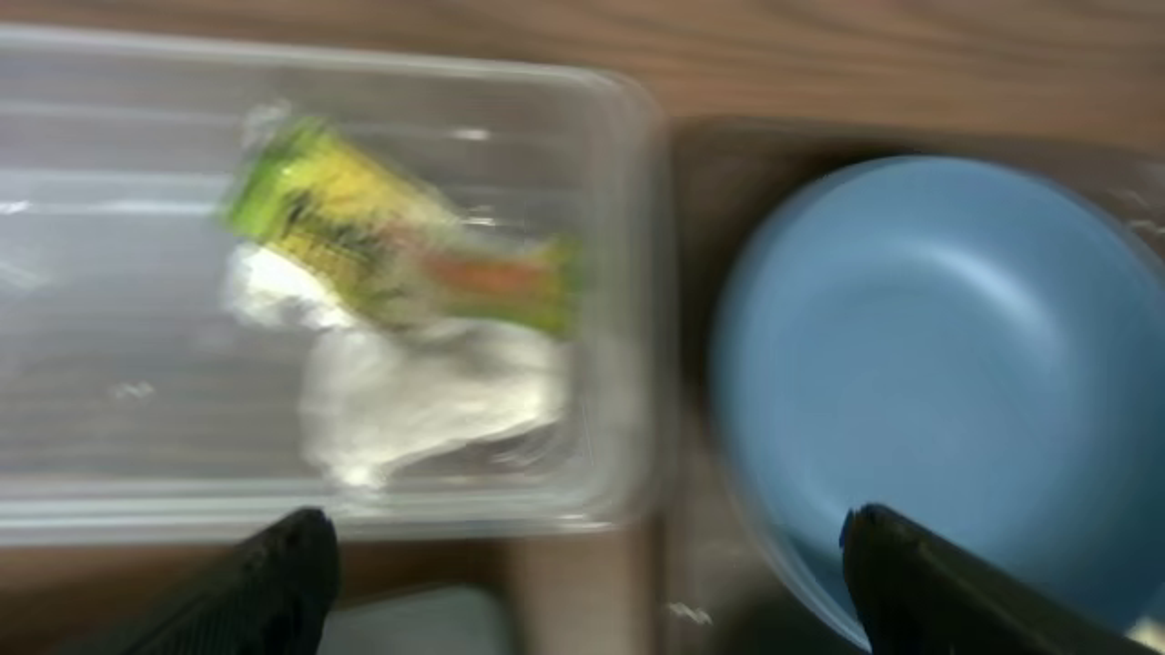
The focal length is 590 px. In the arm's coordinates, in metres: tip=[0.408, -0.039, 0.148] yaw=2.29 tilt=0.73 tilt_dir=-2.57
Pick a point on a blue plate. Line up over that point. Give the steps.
Blue plate: pixel (940, 344)
Spot straight below the gripper: (536, 507)
Gap right in the image ≈ 0.189 m
Gap up in the image ≈ 0.074 m
Image right, in the arm's axes = (cos(yaw), sin(yaw)) = (cos(2.29), sin(2.29)) = (-0.659, 0.752)
Image up, in the arm's axes = (-sin(yaw), cos(yaw)) = (-0.752, -0.659)
Move = gap right × image right + gap up × image up = 0.189 × (-0.659, 0.752) + 0.074 × (-0.752, -0.659) = (-0.180, 0.093) m
Target = tip + move = (0.408, -0.039) + (-0.180, 0.093) = (0.228, 0.054) m
Length of the move = √((-0.180)² + 0.093²) = 0.203 m
Lined up before the move (within 0.02 m)? 0.203 ≥ 0.02, so no
